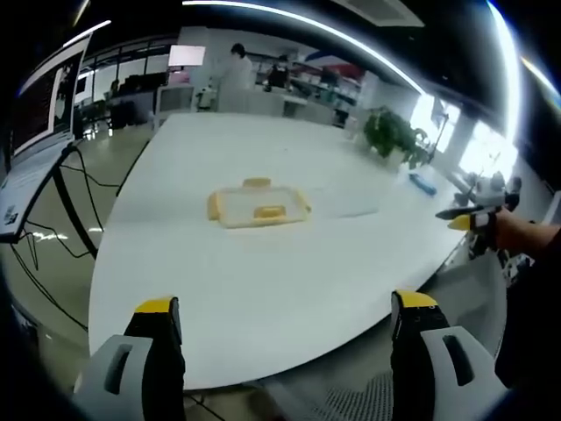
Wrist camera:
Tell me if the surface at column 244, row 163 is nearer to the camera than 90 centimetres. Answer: yes
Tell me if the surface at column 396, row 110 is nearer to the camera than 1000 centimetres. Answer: yes
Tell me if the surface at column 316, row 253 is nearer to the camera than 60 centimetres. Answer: yes
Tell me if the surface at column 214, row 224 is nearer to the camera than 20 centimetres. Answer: no
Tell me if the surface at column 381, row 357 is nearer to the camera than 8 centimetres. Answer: no
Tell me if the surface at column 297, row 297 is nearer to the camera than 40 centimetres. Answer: yes
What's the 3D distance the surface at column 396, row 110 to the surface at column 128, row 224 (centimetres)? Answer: 668.5 centimetres
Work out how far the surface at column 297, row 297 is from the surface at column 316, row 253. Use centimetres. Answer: 9.5 centimetres
